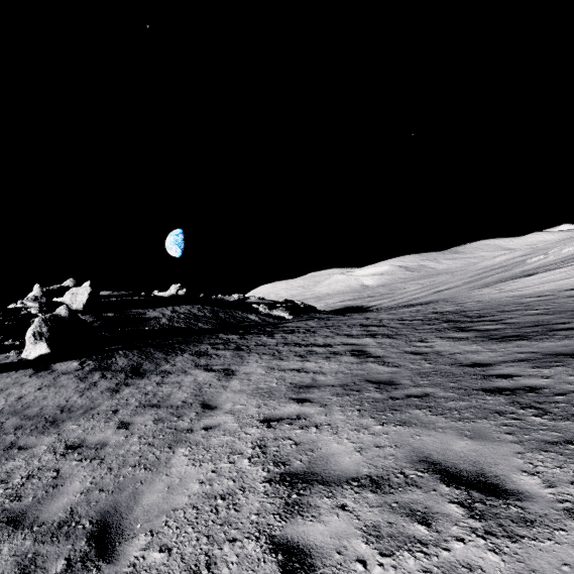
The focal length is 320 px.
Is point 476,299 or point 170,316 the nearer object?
point 476,299

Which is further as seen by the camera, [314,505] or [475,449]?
[475,449]

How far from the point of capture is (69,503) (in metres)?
4.38

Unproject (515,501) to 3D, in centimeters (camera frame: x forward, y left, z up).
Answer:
(299, -210, -199)

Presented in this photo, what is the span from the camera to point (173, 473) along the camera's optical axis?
15.8 ft

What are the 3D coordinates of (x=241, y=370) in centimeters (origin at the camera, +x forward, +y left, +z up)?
(1099, 158, -294)

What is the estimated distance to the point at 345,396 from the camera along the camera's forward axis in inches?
266

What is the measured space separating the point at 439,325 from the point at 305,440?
37.8 ft

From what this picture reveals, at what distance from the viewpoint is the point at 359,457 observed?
4228 mm

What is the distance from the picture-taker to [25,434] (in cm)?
728

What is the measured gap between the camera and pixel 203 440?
5.84 meters

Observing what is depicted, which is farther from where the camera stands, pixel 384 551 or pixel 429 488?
pixel 429 488

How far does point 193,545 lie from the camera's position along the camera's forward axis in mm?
3240

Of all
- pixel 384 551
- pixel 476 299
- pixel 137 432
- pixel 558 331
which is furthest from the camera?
pixel 476 299

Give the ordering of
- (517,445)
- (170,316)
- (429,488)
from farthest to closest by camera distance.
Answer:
(170,316) → (517,445) → (429,488)

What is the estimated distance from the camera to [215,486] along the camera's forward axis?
4231 mm

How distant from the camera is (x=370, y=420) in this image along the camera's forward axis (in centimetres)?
526

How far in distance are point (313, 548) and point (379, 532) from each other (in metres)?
0.63

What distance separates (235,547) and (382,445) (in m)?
2.28

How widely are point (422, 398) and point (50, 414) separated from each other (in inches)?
368

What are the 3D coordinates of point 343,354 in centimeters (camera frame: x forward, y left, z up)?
(1129, -195, -242)

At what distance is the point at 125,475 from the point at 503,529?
504cm

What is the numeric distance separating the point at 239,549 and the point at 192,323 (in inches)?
888
